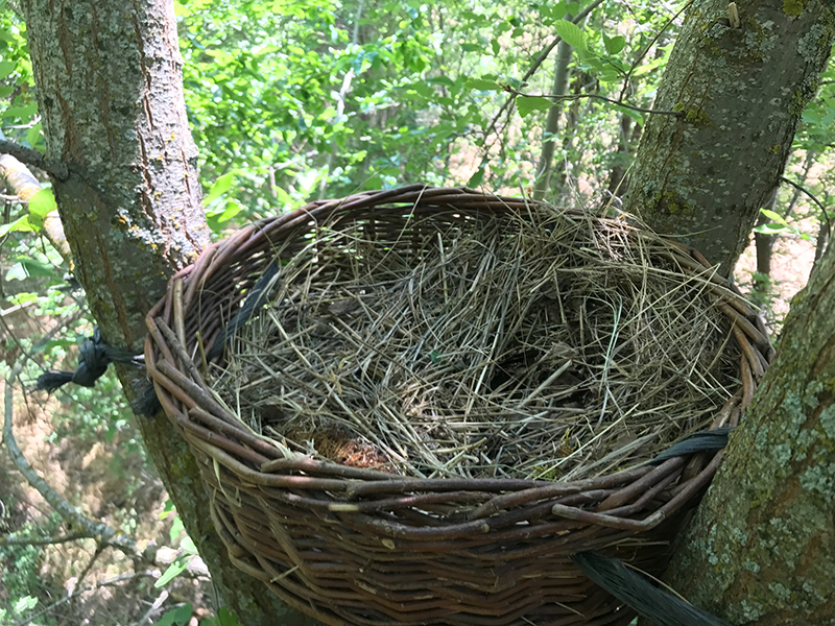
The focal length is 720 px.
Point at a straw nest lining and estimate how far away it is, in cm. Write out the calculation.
Position in the image: (483, 347)
Endpoints: (229, 347), (734, 343)
Size in the image = sqrt((734 - 229)^2 + (347 - 343)^2) = 505 px
Physical size: about 33.0 cm
Distance from the camera = focal length * physical size / size in the image = 720 * 33.0 / 505 = 47.0 cm
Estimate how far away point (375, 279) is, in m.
0.54
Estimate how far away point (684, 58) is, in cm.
46.1
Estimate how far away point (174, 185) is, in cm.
42.9
